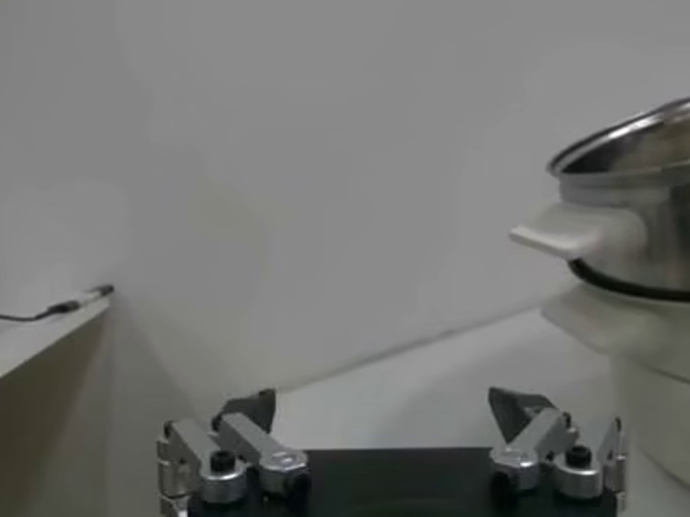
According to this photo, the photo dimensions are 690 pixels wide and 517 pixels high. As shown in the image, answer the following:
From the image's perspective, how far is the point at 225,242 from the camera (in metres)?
0.701

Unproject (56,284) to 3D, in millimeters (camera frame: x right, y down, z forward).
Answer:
(-387, 35, 722)

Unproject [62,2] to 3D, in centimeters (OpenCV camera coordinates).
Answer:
(-33.3, -30.1, 64.2)

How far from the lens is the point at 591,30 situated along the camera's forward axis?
2.061 feet

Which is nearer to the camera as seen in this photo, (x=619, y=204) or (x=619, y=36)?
(x=619, y=204)

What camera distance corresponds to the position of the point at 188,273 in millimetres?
712

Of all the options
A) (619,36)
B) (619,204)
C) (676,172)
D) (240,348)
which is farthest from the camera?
(240,348)

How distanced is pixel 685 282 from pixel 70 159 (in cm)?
67.9

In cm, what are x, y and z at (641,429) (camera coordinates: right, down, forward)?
(20.4, 11.7, 35.8)

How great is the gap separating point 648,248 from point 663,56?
48.3cm

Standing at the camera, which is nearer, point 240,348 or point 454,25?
point 454,25

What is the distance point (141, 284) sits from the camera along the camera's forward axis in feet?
2.354

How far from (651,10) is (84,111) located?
27.19 inches

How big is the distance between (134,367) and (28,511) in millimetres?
305

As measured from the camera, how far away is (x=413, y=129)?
661 millimetres

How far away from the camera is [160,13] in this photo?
0.640 m

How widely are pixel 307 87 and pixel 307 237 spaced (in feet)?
0.604

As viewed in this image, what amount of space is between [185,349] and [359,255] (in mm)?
274

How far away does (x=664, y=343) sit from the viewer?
0.951 feet

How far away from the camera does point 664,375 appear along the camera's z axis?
30.7cm

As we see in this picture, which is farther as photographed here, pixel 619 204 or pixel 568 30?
pixel 568 30

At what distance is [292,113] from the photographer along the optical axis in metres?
0.661

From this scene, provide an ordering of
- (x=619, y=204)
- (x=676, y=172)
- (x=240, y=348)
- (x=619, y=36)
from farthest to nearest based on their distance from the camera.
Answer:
(x=240, y=348) > (x=619, y=36) > (x=619, y=204) > (x=676, y=172)
